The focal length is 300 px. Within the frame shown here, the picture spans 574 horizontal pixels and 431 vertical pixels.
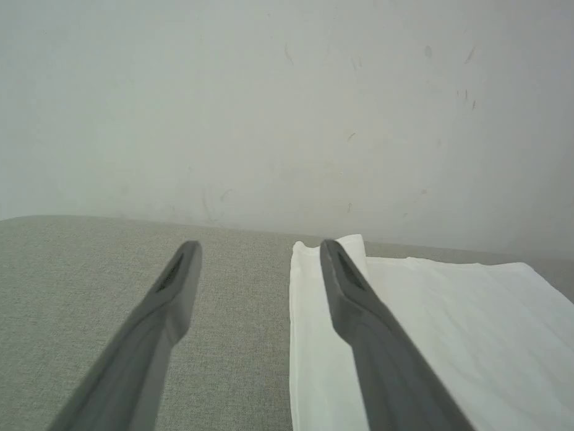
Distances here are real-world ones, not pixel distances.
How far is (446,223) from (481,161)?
0.126m

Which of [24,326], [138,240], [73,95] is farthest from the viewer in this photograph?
[73,95]

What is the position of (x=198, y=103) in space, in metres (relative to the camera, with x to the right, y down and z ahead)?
(-0.138, -0.175, 0.463)

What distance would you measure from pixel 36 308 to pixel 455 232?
648 millimetres

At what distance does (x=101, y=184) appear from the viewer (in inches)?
20.68

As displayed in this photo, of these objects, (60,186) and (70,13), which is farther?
(60,186)

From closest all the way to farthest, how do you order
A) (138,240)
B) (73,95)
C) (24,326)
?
(24,326) < (138,240) < (73,95)

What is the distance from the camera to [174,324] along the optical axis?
8.0 centimetres

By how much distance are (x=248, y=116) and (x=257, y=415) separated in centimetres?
40.1

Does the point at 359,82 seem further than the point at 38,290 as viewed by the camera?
Yes

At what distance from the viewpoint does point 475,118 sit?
19.33 inches

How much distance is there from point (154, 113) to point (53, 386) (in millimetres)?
392

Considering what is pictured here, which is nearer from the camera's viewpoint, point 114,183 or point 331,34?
point 331,34

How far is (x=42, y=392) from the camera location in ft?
0.633

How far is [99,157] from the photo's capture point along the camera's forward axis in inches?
19.69

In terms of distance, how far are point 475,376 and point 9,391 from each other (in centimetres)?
34.1

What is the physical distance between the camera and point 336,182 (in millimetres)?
540

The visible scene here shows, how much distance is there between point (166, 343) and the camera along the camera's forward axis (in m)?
0.075

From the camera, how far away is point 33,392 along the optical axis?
192mm

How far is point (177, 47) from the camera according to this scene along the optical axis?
42.2cm

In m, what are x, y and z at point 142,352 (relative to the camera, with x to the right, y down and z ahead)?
(-0.031, 0.030, 0.065)

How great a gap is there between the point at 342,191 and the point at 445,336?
31.1 cm

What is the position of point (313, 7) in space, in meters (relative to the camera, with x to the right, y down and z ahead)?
(0.036, -0.284, 0.405)
